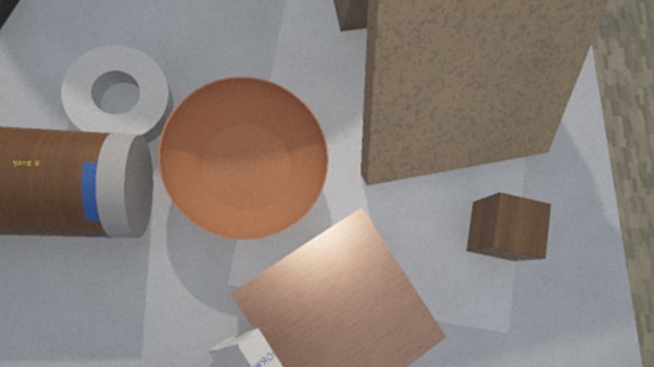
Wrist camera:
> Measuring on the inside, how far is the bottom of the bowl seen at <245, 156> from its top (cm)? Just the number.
2.9
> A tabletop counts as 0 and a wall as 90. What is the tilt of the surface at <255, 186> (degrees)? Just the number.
0
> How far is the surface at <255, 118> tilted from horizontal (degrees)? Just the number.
37
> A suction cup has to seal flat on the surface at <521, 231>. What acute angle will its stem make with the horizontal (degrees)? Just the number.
90
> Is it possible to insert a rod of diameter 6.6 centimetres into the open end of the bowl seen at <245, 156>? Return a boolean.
true
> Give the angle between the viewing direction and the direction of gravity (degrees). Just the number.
16
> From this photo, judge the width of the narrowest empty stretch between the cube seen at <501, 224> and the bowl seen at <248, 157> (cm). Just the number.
12.2
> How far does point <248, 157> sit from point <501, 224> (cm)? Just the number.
18.6
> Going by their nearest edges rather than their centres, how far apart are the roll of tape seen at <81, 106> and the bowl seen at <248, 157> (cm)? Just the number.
1.4
